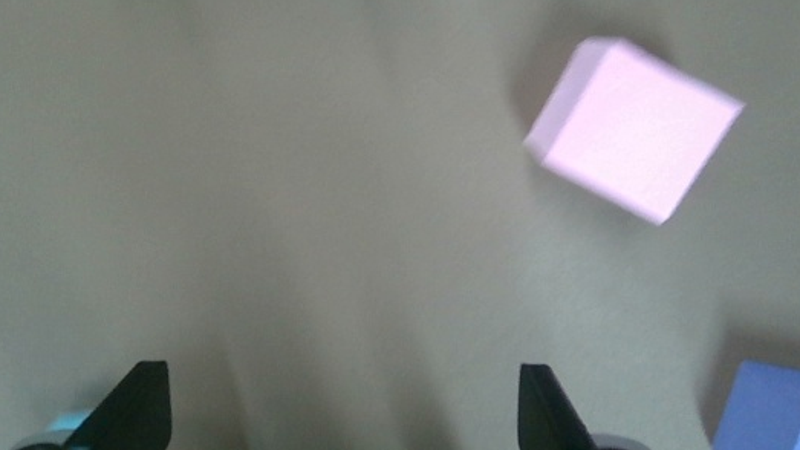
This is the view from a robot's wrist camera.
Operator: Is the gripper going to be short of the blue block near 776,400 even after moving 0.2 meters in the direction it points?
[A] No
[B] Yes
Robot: A
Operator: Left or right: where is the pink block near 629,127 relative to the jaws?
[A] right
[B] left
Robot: A
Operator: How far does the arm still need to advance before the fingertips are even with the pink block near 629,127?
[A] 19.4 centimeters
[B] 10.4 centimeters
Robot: B
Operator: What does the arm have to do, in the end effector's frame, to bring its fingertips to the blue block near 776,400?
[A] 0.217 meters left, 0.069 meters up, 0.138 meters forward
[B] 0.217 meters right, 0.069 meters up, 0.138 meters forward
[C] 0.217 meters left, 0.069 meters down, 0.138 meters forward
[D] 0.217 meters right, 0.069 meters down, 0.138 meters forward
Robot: D
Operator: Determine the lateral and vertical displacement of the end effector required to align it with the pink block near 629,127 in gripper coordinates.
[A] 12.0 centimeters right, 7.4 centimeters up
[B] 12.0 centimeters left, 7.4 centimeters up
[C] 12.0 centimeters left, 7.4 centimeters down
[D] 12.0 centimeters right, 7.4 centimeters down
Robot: A
